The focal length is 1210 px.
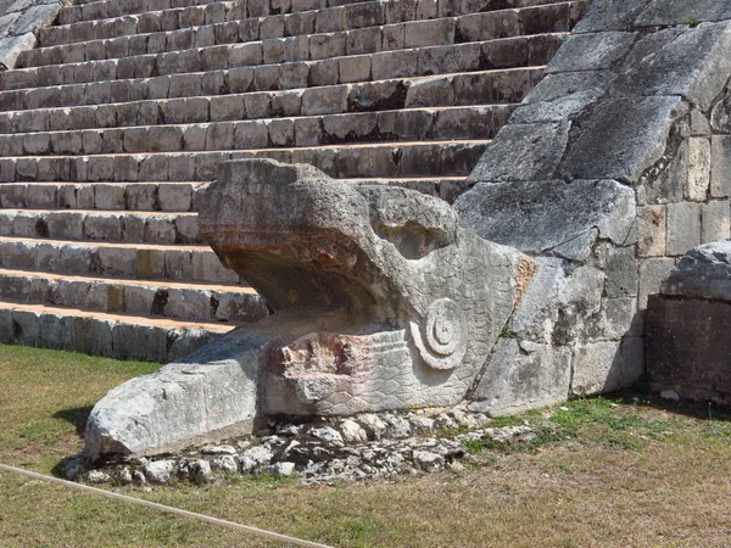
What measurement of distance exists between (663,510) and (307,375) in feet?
5.73

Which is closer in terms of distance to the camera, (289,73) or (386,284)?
(386,284)

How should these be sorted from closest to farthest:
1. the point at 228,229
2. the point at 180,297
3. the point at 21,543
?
the point at 21,543
the point at 228,229
the point at 180,297

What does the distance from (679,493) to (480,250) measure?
169cm

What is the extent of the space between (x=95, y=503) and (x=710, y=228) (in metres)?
3.99

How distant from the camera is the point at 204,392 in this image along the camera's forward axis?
5316 millimetres

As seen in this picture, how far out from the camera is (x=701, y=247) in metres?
6.42

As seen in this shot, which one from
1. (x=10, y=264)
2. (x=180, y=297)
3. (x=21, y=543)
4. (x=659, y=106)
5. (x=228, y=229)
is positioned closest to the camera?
(x=21, y=543)

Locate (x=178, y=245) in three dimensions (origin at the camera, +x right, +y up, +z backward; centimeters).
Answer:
(-142, 22, -917)

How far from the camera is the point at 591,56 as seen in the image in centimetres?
740

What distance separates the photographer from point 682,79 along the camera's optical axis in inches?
266

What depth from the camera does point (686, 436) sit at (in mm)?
5605

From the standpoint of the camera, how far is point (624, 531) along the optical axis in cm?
421

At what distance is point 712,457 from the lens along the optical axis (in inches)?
205

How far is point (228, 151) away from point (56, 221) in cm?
168

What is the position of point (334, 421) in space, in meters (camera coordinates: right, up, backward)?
(-0.14, -0.67, -5.44)

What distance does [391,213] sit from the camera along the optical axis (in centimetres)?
538

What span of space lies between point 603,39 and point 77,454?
4143 mm

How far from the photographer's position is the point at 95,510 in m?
4.52

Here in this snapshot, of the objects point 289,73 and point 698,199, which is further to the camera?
point 289,73

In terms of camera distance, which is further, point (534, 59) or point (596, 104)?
point (534, 59)

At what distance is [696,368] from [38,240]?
6002 mm

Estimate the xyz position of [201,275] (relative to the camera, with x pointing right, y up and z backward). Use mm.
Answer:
(-1171, -13, -8625)
